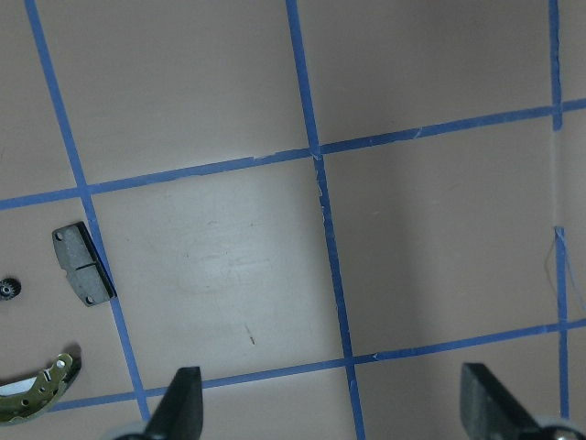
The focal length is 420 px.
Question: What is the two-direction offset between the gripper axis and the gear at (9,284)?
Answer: It's 31.6 cm to the left and 4.1 cm down in the gripper's frame.

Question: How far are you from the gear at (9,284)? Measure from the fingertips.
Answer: About 42.5 cm straight-line.

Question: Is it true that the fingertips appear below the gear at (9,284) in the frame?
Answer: Yes.

